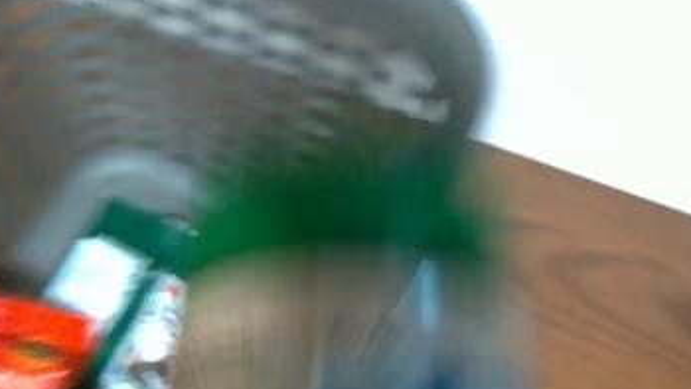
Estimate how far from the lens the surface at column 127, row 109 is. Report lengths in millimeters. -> 478 mm
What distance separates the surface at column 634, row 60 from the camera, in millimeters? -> 483 mm
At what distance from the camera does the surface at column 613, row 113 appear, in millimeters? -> 536 mm
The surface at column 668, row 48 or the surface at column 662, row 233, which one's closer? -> the surface at column 668, row 48
